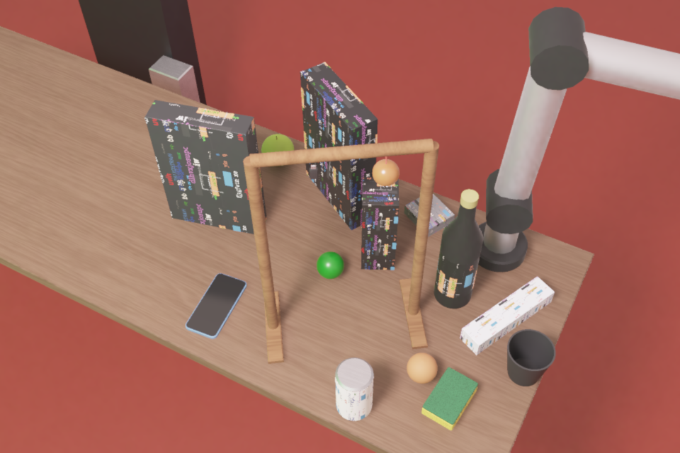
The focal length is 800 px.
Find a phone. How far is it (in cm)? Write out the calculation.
Pixel: (216, 306)
Opposite edges: (202, 297), (230, 314)
Size in the image = √((230 − 202)² + (314 − 297)²) = 33 px
Real size ≈ 6.9 cm
Depth = focal length × real size / size in the image = 800 × 6.9 / 33 = 167.3 cm
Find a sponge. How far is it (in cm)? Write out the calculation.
Pixel: (450, 398)
Opposite edges: (435, 420), (463, 375)
Size in the image = √((463 − 435)² + (420 − 375)²) = 53 px
Real size ≈ 10.2 cm
Depth = focal length × real size / size in the image = 800 × 10.2 / 53 = 154.0 cm
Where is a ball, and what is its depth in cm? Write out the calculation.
Pixel: (422, 368)
Opposite edges: (412, 357), (433, 378)
Size in the image = √((433 − 412)² + (378 − 357)²) = 30 px
Real size ≈ 5.4 cm
Depth = focal length × real size / size in the image = 800 × 5.4 / 30 = 144.0 cm
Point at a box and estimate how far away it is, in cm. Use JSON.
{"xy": [204, 163], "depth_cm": 158.2}
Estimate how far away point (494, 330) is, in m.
1.53
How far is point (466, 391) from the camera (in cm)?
145.7
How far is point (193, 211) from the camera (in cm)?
171.7
